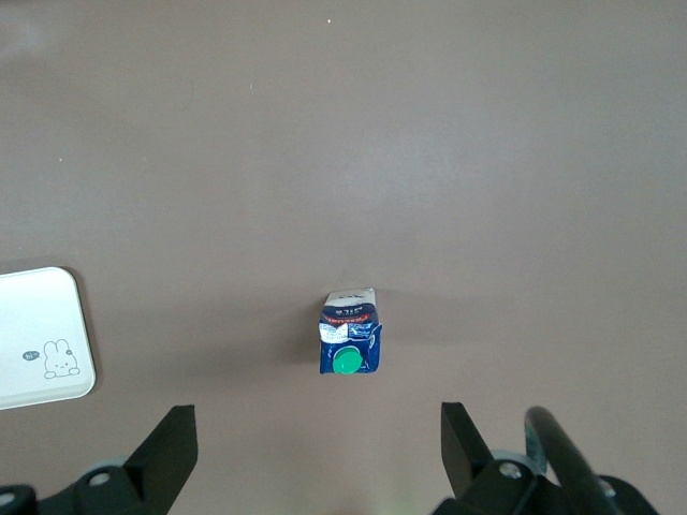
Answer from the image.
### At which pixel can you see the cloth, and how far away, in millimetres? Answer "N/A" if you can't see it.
N/A

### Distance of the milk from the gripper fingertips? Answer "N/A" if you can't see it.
340 mm

